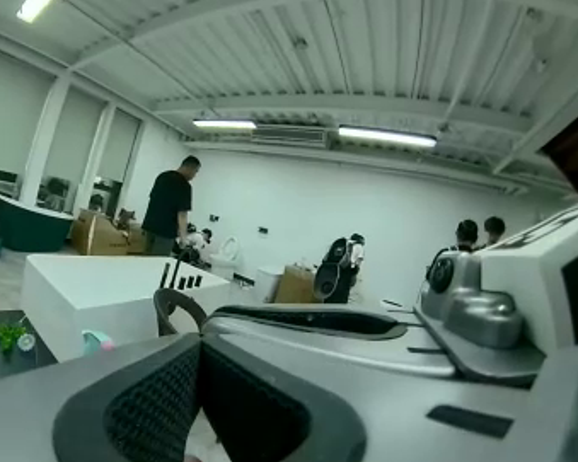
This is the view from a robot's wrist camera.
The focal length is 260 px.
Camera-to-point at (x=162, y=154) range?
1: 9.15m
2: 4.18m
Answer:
2
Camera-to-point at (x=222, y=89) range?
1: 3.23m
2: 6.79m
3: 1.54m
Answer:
1
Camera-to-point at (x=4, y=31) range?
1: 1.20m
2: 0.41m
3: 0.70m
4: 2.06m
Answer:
1
